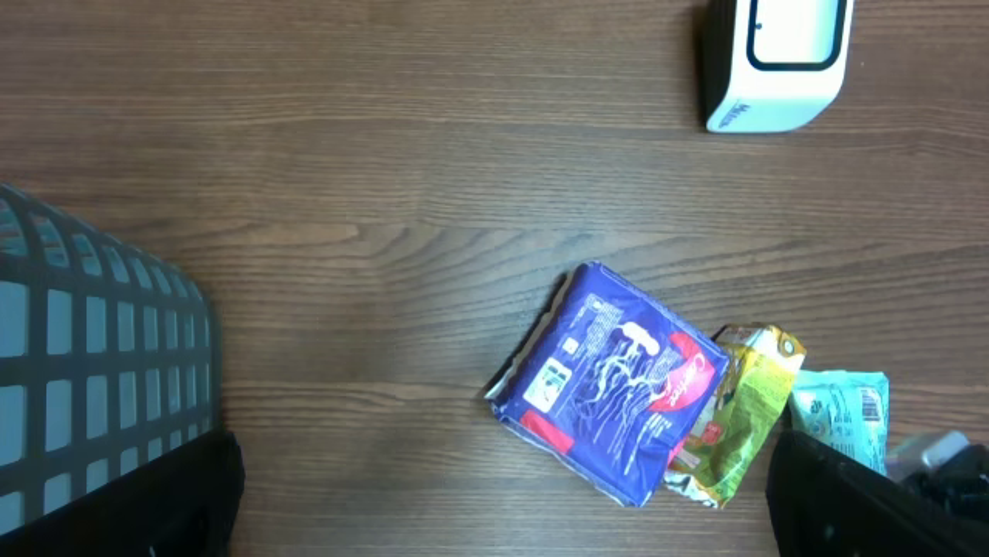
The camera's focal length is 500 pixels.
How far away from the fingertips is the grey basket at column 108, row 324? In centimeters, please.
22.8cm
gap between jaw tips and the yellow-green packet at column 767, row 353? In centimeters, please.
32.9cm
What's the left-right separation from the fingertips to the purple packet at column 598, row 395? In centimeters, please.
6.8cm to the right
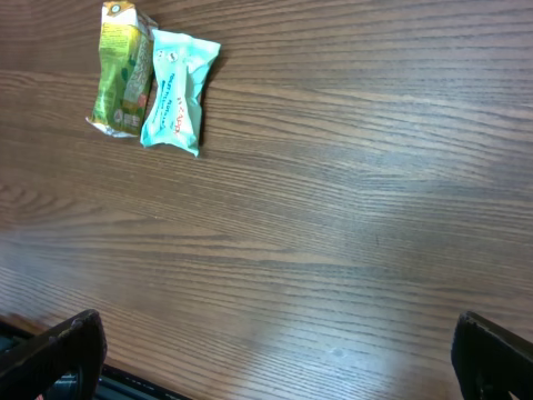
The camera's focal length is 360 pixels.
How far away from the fingertips is the yellow-green packet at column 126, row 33? In centimeters, please.
37.0cm
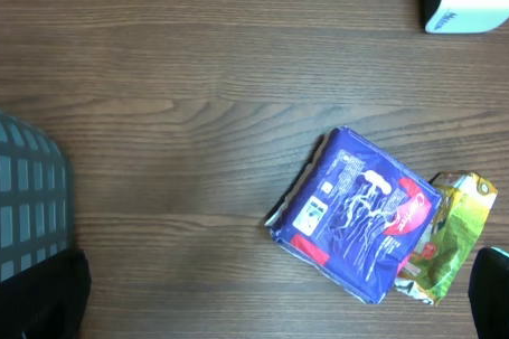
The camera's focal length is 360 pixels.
How far away from the fingertips is the purple packet at column 347, row 223? In centimeters, please.
25.5cm
